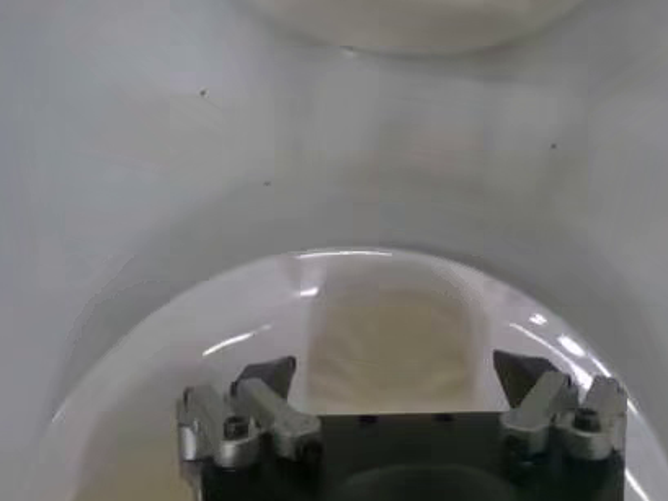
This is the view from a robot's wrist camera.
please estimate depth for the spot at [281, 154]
Approximately 0.291 m.
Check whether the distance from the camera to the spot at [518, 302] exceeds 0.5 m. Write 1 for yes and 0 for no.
0
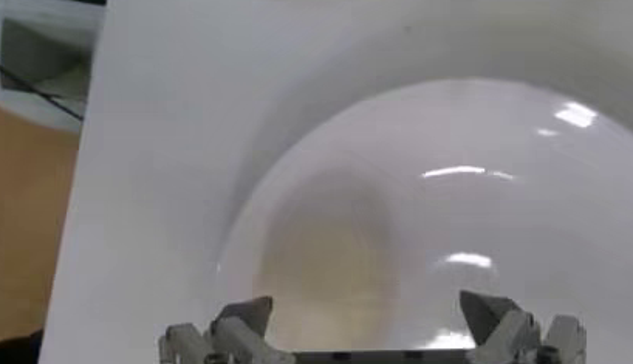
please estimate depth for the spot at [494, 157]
Approximately 0.306 m.
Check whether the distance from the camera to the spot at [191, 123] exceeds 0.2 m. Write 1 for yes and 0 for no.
1
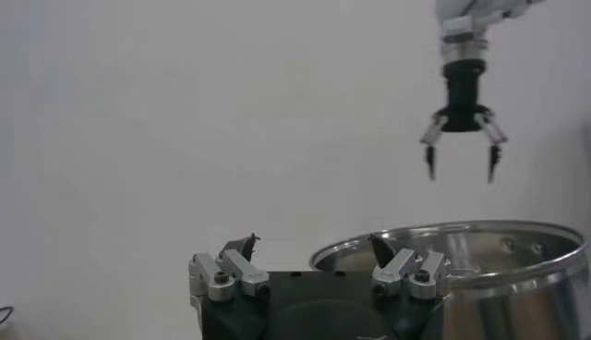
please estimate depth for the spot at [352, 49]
Approximately 0.721 m.
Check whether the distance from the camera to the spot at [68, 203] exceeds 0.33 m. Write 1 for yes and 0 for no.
1
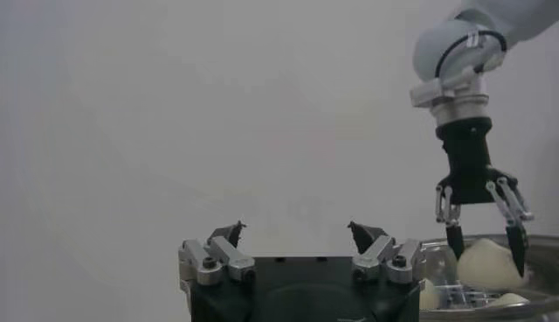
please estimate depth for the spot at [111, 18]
Approximately 0.658 m.
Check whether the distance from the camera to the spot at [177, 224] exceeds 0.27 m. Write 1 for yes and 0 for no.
1
